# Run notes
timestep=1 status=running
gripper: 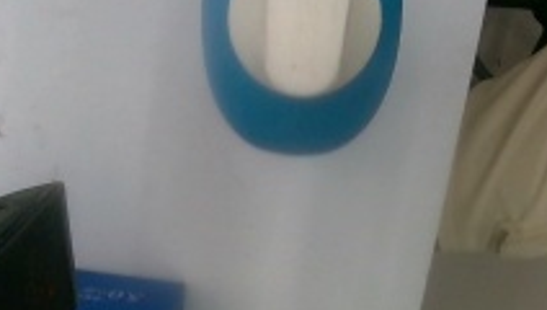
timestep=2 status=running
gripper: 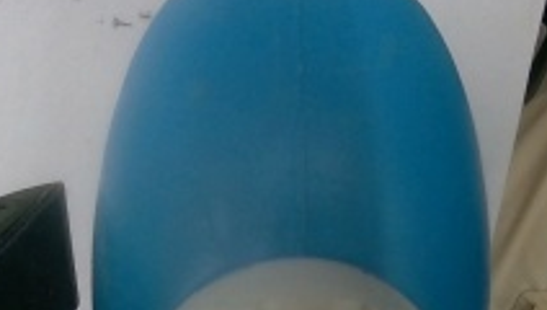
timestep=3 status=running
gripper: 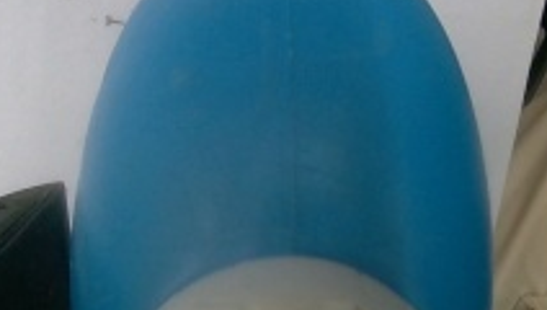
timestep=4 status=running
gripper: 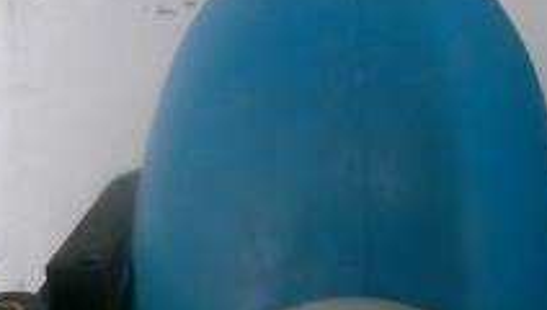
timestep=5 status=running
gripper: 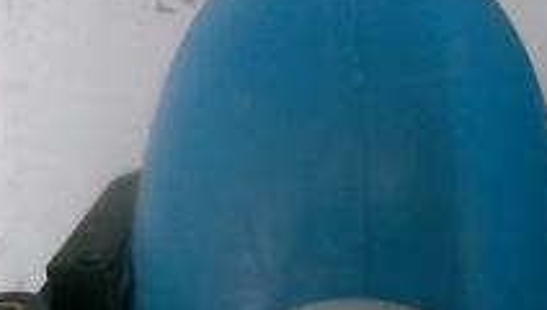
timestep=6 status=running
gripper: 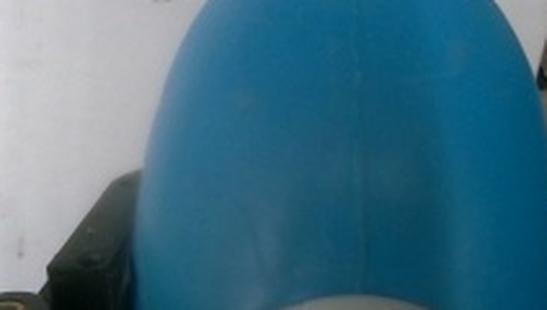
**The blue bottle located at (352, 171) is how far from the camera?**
72 mm

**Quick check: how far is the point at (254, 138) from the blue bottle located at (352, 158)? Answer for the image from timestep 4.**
13 mm

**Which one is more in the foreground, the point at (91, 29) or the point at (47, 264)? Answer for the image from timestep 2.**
The point at (47, 264)

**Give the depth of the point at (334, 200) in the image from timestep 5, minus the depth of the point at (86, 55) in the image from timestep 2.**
-148 mm

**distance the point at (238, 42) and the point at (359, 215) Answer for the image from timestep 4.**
30 mm

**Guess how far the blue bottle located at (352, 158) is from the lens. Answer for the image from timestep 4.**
74 mm

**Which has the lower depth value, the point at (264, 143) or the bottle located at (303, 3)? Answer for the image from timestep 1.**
The bottle located at (303, 3)

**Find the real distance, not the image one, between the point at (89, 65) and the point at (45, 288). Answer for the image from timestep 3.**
145 mm

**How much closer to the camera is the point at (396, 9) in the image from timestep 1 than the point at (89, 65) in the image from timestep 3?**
69 mm

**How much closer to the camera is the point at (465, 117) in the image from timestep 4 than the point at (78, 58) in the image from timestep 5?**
144 mm

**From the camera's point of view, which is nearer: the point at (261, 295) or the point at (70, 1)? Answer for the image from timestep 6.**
The point at (261, 295)

